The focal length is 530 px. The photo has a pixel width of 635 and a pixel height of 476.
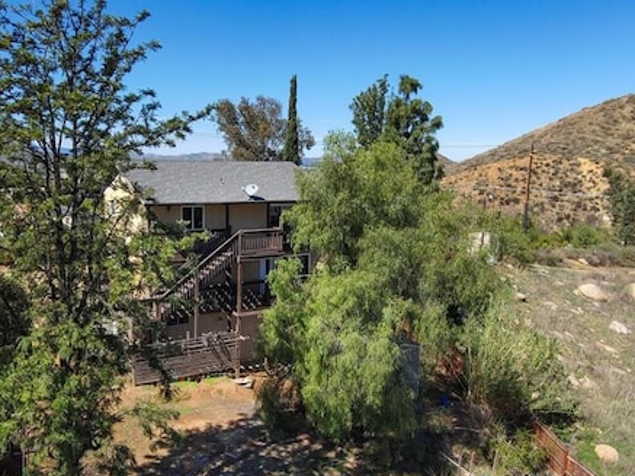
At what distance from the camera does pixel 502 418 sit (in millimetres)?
18769

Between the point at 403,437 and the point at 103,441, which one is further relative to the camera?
the point at 403,437

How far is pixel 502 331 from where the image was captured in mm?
18433

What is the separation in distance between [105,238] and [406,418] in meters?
10.1

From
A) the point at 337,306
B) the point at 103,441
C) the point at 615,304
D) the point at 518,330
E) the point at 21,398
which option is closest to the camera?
the point at 21,398

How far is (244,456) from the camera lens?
1595 centimetres

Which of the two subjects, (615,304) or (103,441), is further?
(615,304)

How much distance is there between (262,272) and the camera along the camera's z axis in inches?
992

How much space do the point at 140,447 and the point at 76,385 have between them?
7.41 m

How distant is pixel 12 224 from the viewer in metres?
10.4

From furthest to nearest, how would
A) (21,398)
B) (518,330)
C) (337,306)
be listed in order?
(518,330), (337,306), (21,398)

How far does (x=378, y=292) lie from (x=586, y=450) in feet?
30.4

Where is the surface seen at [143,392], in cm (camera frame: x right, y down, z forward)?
(-655, 581, 1891)

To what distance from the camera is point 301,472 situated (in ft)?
51.0

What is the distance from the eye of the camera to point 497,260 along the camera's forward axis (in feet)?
71.7

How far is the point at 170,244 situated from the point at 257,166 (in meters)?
17.7

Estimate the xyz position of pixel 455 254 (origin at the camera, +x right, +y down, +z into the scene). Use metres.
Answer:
(4.62, 0.59, 18.41)

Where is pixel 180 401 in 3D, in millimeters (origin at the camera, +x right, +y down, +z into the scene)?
(-5081, 6081, 18846)

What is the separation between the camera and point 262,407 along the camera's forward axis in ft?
57.5

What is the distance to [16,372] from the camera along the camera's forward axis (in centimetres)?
939

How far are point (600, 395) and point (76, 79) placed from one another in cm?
2208

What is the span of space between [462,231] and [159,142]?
448 inches

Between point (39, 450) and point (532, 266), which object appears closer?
point (39, 450)
